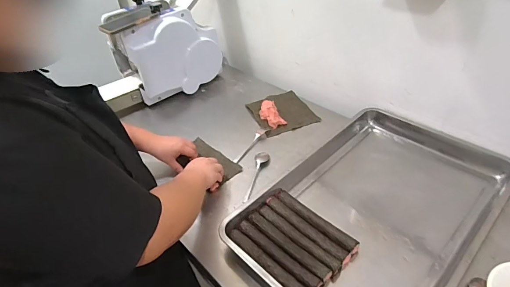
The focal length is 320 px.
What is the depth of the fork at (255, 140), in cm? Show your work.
Edge pixels: (233, 161), (268, 129)
Physical size ≈ 13.6 cm
Size in the image = √((268 − 233)² + (161 − 129)²) = 47 px
Depth = focal length × physical size ÷ size in the image = 320 × 13.6 ÷ 47 = 92.6 cm
